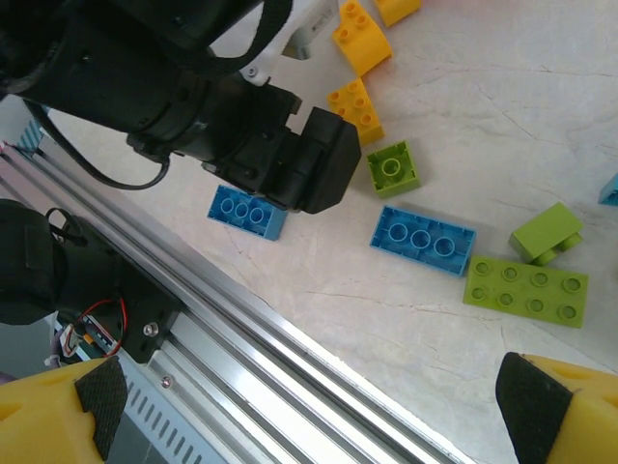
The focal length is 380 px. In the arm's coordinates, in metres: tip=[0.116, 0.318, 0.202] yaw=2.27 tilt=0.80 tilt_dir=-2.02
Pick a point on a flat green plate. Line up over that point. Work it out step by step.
Flat green plate: pixel (527, 290)
Going straight down, the gripper lands at: (417, 347)
Gap right in the image ≈ 0.070 m
Gap up in the image ≈ 0.034 m
Image right, in the arm's axes = (cos(yaw), sin(yaw)) = (cos(2.27), sin(2.27)) = (-0.644, 0.765)
Image up, in the arm's axes = (-sin(yaw), cos(yaw)) = (-0.765, -0.644)
Move = gap right · image right + gap up · image up = 0.070 · (-0.644, 0.765) + 0.034 · (-0.765, -0.644) = (-0.071, 0.032) m
Target = tip + move = (0.116, 0.318) + (-0.071, 0.032) = (0.045, 0.350) m
Distance to move = √((-0.071)² + 0.032²) = 0.078 m
Lined up before moving (within 0.02 m)? 0.078 ≥ 0.02, so no
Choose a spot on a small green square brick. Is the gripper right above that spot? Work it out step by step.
Small green square brick: pixel (391, 167)
Going straight down, the gripper lands at: (417, 347)
Gap right in the image ≈ -0.005 m
Gap up in the image ≈ 0.129 m
Image right, in the arm's axes = (cos(yaw), sin(yaw)) = (cos(2.27), sin(2.27)) = (-0.644, 0.765)
Image up, in the arm's axes = (-sin(yaw), cos(yaw)) = (-0.765, -0.644)
Move = gap right · image right + gap up · image up = -0.005 · (-0.644, 0.765) + 0.129 · (-0.765, -0.644) = (-0.095, -0.087) m
Target = tip + move = (0.116, 0.318) + (-0.095, -0.087) = (0.021, 0.231) m
Distance to move = √((-0.095)² + (-0.087)²) = 0.129 m
Lined up (within 0.02 m)? 0.129 ≥ 0.02, so no
